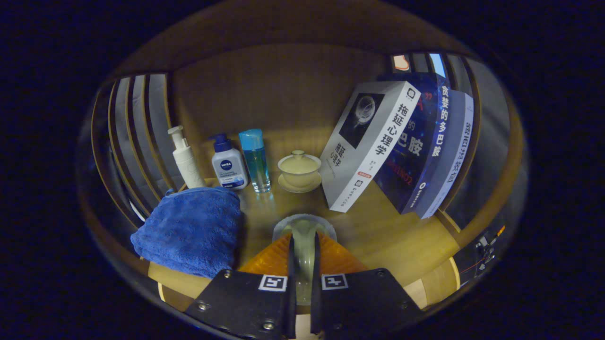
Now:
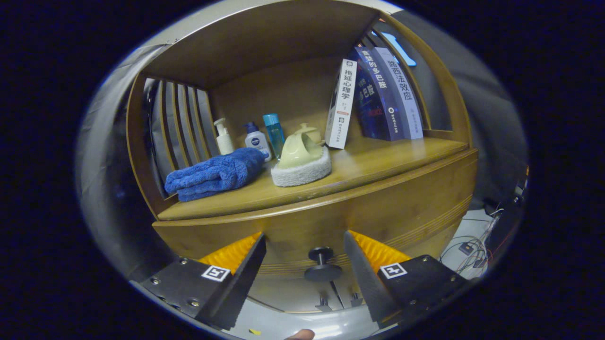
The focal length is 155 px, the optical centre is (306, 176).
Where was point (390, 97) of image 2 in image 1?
[431, 170]
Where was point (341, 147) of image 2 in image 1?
[343, 211]
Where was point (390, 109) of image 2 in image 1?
[422, 185]
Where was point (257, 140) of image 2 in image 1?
[228, 164]
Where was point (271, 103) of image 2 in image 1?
[253, 101]
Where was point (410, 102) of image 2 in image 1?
[449, 185]
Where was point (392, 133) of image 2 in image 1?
[406, 207]
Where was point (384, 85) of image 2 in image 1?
[437, 152]
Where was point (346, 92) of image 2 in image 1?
[385, 144]
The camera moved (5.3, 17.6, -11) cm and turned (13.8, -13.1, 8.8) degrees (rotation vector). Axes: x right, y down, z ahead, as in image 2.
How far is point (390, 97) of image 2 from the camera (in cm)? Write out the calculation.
Same point in image 1: (431, 170)
Lens distortion: too large to triangulate
Depth by eye ≈ 23.9 cm
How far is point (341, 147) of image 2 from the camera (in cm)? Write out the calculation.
Same point in image 1: (343, 211)
Lens distortion: too large to triangulate
Depth by eye ≈ 31.2 cm
